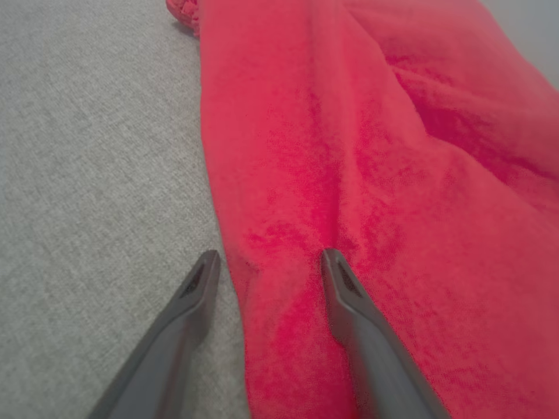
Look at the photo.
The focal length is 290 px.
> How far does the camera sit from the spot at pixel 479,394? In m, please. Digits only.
0.073
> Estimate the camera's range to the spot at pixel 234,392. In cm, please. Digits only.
7.2
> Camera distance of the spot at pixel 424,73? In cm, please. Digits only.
13.9
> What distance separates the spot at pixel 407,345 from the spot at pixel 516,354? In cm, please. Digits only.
3.0
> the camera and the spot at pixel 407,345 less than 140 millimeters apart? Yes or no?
Yes.
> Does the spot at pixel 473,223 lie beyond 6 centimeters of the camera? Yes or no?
Yes.
